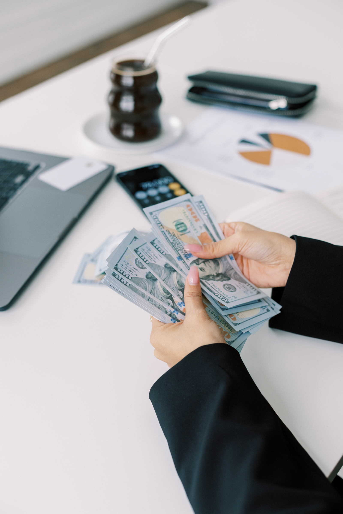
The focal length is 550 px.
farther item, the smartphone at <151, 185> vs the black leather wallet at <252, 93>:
black leather wallet
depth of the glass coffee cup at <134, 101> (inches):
29.8
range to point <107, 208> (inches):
27.7
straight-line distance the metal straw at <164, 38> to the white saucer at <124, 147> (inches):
6.3
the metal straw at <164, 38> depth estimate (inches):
29.9
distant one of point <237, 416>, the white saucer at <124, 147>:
white saucer at <124, 147>
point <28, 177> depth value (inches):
28.7
